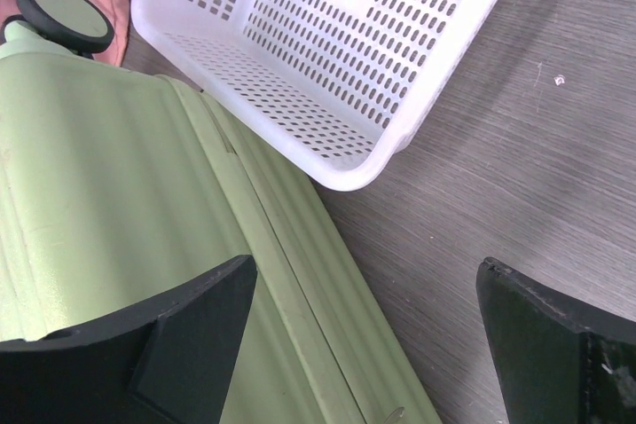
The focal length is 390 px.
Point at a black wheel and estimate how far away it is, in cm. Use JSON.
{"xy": [70, 21], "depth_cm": 26.6}
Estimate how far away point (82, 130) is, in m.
0.219
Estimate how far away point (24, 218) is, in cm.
19.9
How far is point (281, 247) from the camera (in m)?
0.278
